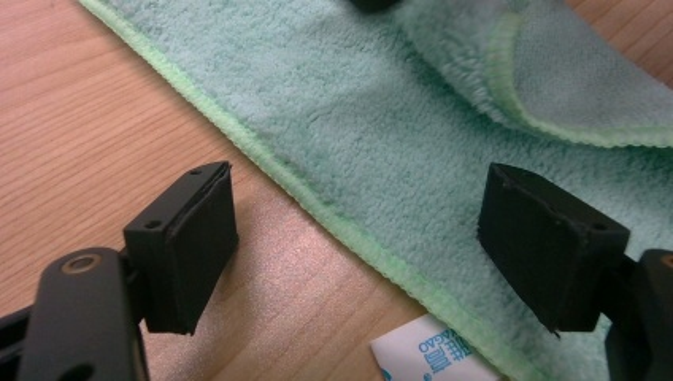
(1) how far away is the white care label at [429, 354] from point [618, 170]
Solution: 8.0 centimeters
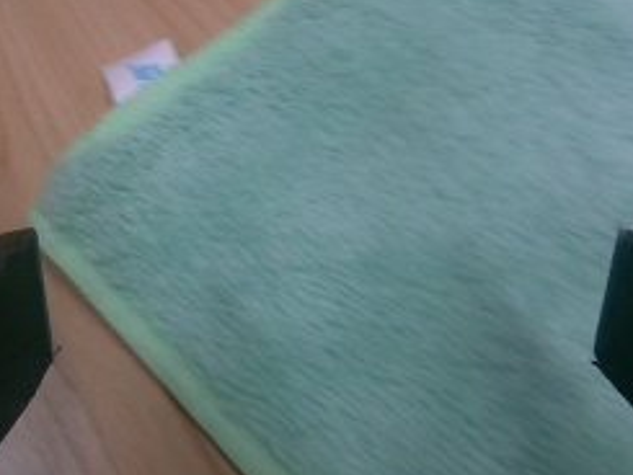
(2) how far away is the small white tag at [140, 73] from the towel at [502, 163]
Solution: 9.8 centimeters
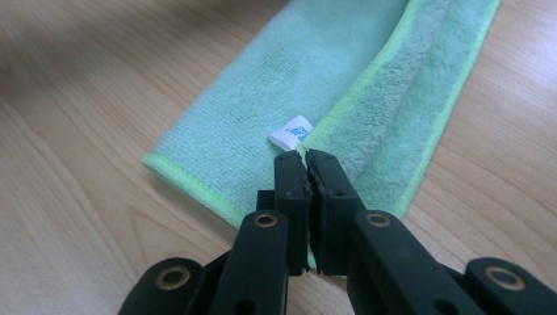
(3) how far away is point [342, 70] from point [444, 20]
Solution: 8.3 centimeters
